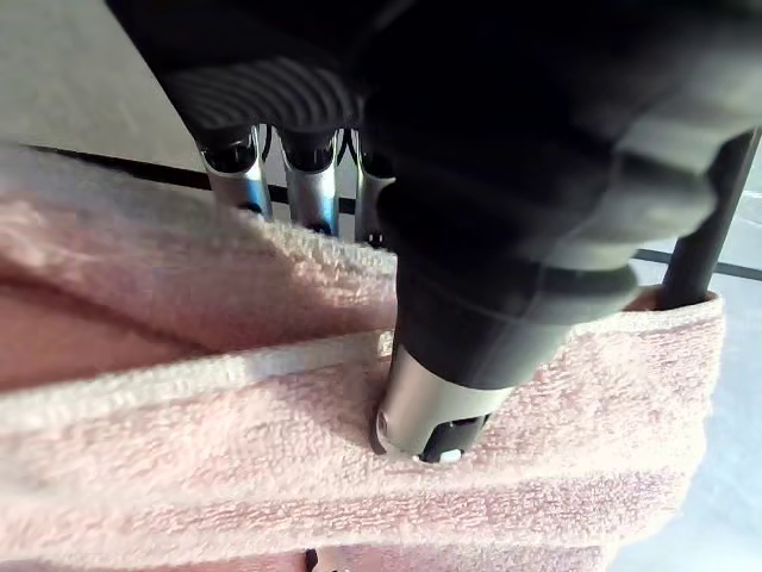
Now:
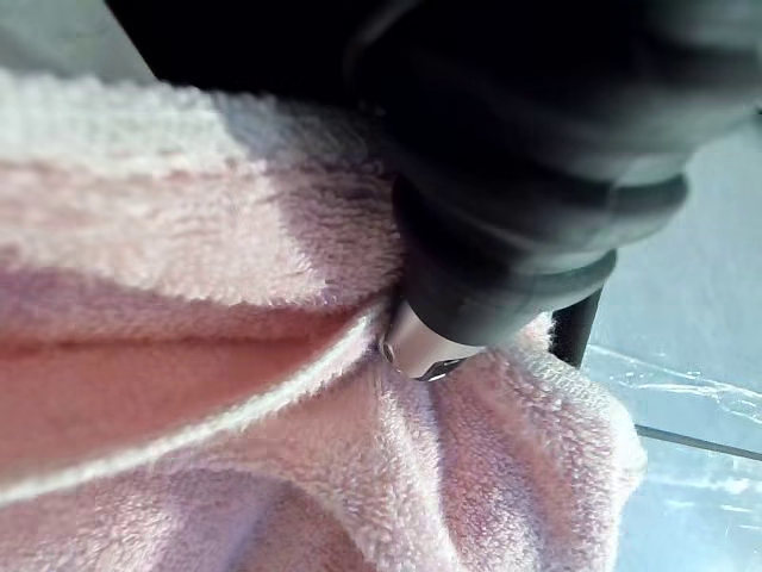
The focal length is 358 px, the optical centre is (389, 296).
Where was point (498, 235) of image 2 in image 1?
on the gripper
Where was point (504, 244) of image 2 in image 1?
on the gripper
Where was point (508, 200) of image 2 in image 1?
on the gripper
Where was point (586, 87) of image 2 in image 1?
on the gripper
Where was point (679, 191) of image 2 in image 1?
on the gripper
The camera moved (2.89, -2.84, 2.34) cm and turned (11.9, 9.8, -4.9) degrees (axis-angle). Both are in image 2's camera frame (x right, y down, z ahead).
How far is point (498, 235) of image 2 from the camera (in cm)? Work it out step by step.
Same point in image 1: it moves with the camera, so can't triangulate
Depth ≈ 6.2 cm
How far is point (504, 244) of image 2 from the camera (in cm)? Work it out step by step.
Same point in image 1: it moves with the camera, so can't triangulate
Depth ≈ 6.4 cm
